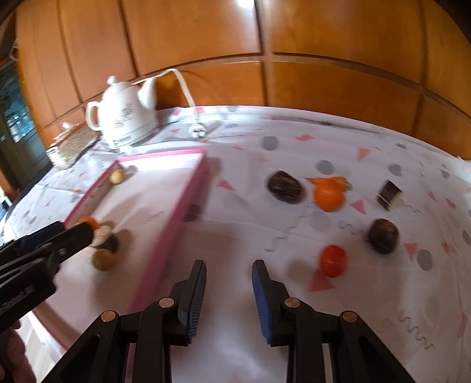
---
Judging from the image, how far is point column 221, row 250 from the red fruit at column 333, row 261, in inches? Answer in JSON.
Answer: {"answer_in": 4.2}
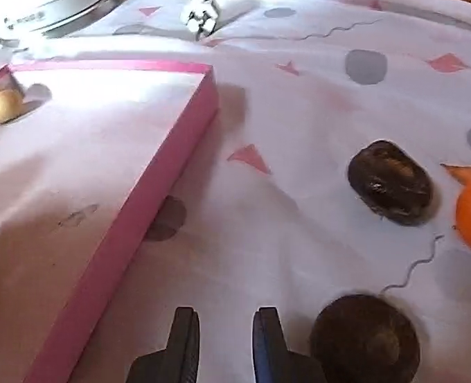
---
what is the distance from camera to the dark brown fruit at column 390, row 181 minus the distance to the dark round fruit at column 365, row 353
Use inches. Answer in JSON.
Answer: {"answer_in": 2.3}
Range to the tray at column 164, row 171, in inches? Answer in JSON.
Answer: {"answer_in": 8.4}
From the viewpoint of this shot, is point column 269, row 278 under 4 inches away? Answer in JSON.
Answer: {"answer": false}
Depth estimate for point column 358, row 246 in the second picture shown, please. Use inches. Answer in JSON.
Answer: {"answer_in": 7.8}
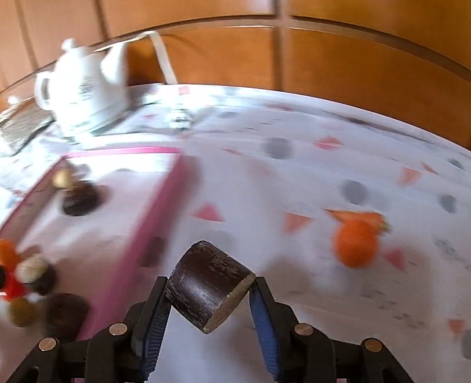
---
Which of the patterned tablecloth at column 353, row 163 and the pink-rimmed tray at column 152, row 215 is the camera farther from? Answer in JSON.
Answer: {"answer": "patterned tablecloth"}
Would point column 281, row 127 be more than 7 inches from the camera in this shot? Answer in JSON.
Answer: {"answer": true}
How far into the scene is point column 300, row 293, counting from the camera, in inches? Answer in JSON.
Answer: {"answer_in": 6.4}
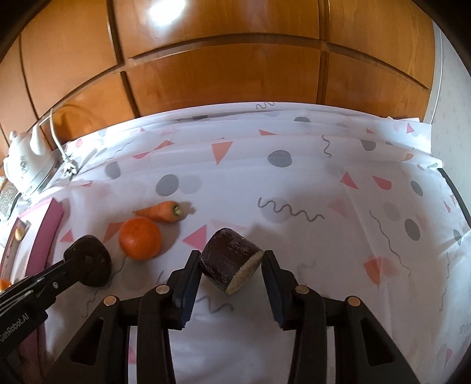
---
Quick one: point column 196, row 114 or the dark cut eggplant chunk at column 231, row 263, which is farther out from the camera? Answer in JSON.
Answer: {"answer": "point column 196, row 114"}
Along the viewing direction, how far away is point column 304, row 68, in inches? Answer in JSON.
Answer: {"answer_in": 9.6}
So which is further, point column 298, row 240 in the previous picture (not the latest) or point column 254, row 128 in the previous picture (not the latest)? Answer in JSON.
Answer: {"answer": "point column 254, row 128 in the previous picture (not the latest)"}
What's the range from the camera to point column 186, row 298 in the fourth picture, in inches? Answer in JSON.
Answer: {"answer_in": 3.0}
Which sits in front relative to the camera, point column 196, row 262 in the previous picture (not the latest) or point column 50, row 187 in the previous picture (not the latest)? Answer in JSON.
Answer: {"answer": "point column 196, row 262 in the previous picture (not the latest)"}
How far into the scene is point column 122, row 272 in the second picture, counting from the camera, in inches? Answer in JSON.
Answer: {"answer_in": 7.2}
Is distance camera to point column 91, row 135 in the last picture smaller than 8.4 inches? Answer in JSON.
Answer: {"answer": false}
